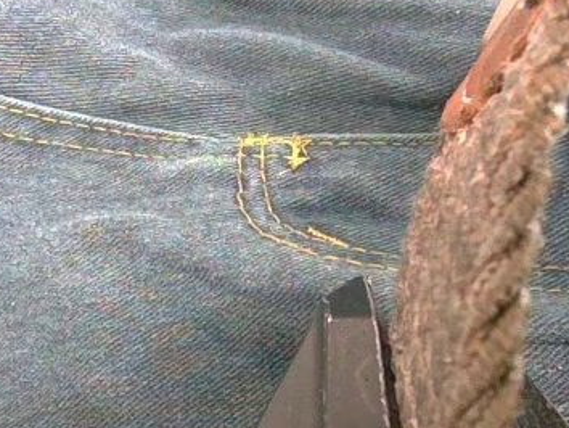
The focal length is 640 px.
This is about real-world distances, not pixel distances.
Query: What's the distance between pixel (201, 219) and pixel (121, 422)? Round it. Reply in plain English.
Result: The Euclidean distance from pixel (201, 219) to pixel (121, 422) measures 5 centimeters.
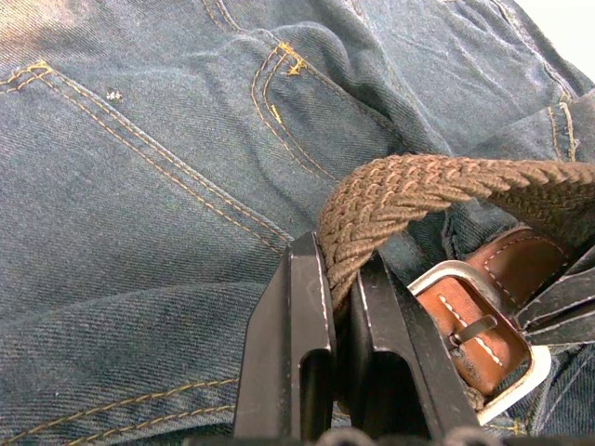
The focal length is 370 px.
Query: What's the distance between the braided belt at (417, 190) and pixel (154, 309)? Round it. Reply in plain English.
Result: The Euclidean distance from the braided belt at (417, 190) to pixel (154, 309) measures 8 centimeters.
